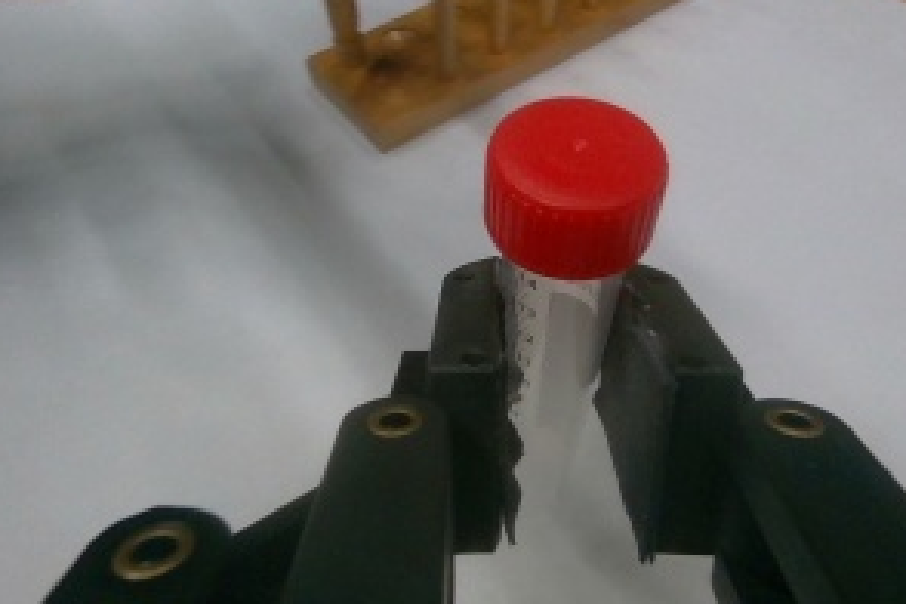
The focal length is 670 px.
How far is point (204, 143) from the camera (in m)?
0.311
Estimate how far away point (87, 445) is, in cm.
22.3
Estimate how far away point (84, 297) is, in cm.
25.9
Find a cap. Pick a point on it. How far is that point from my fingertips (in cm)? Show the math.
Where the fingertips would meet: pixel (542, 322), depth: about 11.2 cm
Cap: pixel (574, 152), depth: about 6.5 cm
Forward = object depth - fingertip depth = 6.5 - 11.2 = -4.7 cm
Right of the fingertips: about -0.1 cm
Down from the fingertips: about -1.9 cm
Total distance = sqrt(forward^2 + right^2 + down^2) = sqrt((-4.7)^2 + (-0.1)^2 + (-1.9)^2) = 5.1 cm
